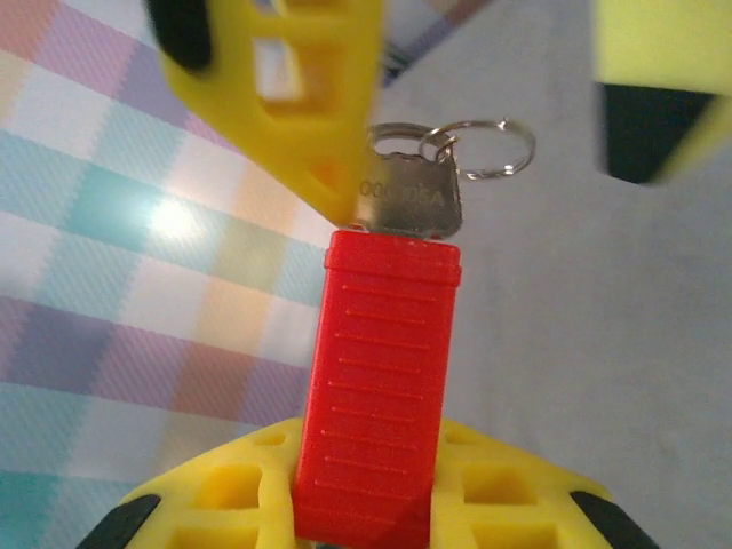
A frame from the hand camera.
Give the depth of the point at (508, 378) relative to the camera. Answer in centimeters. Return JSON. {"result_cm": 32.8}
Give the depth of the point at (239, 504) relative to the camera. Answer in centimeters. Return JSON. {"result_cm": 6.8}
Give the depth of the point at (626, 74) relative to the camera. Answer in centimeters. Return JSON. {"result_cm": 9.6}
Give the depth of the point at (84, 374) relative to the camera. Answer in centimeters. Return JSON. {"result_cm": 51.6}
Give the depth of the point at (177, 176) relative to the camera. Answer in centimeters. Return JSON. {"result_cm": 58.7}
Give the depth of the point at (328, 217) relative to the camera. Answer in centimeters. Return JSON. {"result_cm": 7.0}
